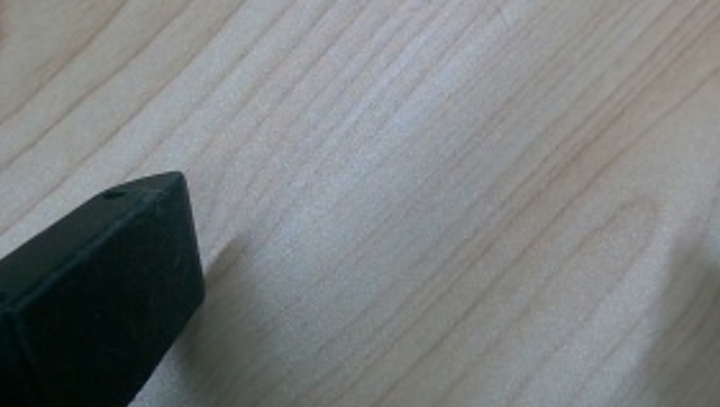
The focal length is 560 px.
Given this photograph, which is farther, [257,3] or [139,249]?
[257,3]

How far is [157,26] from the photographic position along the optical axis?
0.407 feet

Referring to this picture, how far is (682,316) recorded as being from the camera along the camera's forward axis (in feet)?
0.29

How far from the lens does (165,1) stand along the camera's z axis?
0.13 m

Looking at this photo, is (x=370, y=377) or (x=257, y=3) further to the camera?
(x=257, y=3)

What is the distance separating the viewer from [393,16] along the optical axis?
0.391 feet

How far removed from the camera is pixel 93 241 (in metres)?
0.07

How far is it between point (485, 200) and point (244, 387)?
0.05 meters

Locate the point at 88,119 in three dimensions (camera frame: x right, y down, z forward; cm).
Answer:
(-5.3, -1.7, 11.7)

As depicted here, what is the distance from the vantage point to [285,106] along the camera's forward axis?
0.11 m

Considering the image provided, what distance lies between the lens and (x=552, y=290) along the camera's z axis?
0.306ft

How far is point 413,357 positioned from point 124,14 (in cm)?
9.5

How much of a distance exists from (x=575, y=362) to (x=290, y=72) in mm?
78

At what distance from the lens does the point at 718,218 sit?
3.71 inches

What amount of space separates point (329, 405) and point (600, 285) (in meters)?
0.05

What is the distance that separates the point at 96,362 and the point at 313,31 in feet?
0.26

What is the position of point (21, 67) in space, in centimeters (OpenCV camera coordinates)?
(-6.9, -2.8, 12.3)

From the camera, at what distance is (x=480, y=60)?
0.11 m

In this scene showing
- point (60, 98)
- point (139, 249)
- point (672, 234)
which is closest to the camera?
point (139, 249)

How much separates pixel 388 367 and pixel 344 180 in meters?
0.04

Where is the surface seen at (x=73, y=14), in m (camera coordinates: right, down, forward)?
(-0.061, -0.041, 0.128)

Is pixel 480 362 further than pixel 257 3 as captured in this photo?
No

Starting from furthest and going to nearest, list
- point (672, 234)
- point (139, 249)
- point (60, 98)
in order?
point (60, 98) > point (672, 234) > point (139, 249)
